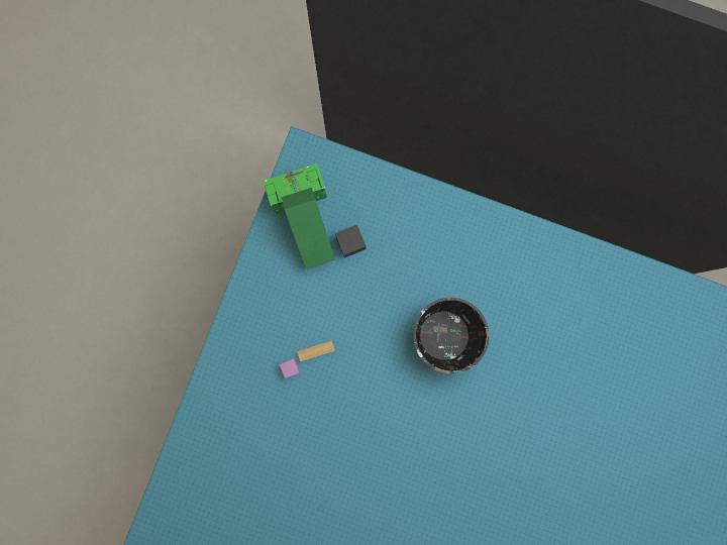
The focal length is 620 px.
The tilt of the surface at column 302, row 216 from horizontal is 41 deg.
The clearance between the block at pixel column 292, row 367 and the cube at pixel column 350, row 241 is 7.8 inches.
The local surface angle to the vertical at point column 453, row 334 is 90 deg.
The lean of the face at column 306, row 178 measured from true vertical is 90 deg.
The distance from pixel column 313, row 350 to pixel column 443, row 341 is 9.0 inches.
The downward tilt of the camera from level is 84 deg.
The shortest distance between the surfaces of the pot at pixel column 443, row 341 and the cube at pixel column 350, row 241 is 5.9 inches.
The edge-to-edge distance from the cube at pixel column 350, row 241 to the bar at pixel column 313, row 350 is 5.9 inches.
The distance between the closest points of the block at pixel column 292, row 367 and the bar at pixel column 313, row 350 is 0.3 inches.
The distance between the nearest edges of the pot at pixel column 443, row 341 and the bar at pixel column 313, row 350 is 5.6 inches.
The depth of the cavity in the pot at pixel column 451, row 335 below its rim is 3.2 inches.
